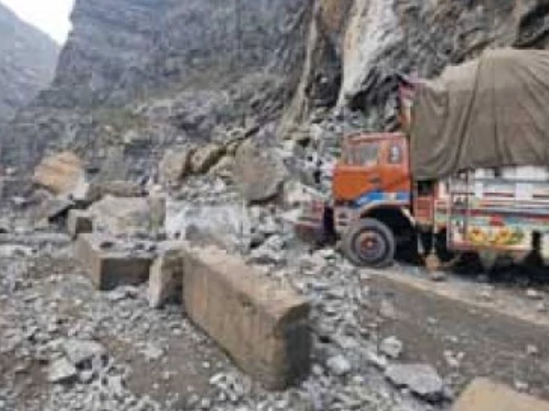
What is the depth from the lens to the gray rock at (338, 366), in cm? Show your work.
Opposite edges: (325, 365), (351, 365)
Actual span across the line of sight ~ 27.8 cm
Apparent span = 351 - 325 = 26 px
Focal length ~ 620 px
Depth = focal length * actual span / apparent span = 620 * 27.8 / 26 = 662.9 cm
